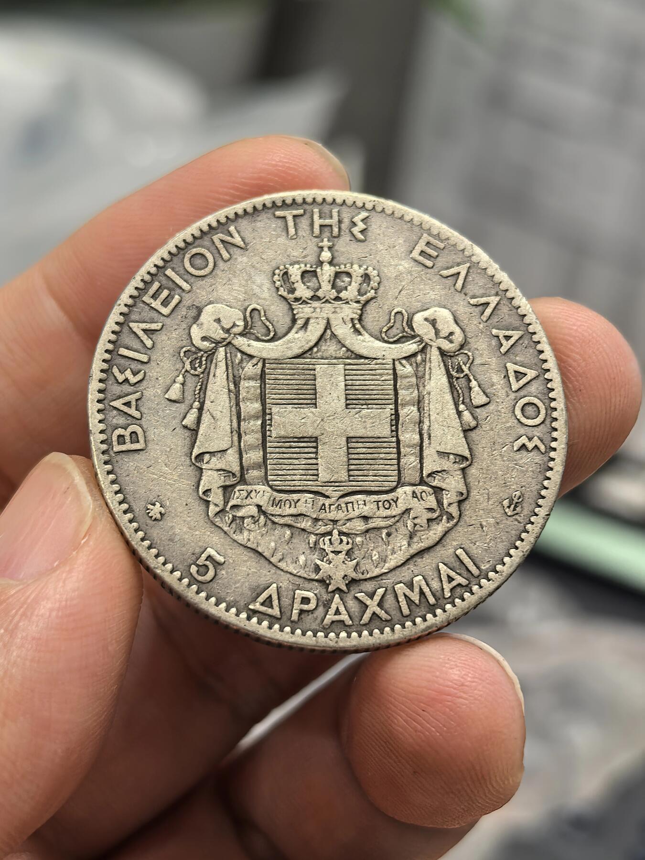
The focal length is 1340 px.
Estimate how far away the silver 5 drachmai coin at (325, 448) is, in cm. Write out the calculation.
Edge pixels: (87, 421), (566, 421)
Physical size ≈ 3.7 cm
Size in pixels = 566 - 87 = 479 px
Distance = focal length · physical size / size in pixels = 1340 · 3.7 / 479 = 10.4 cm
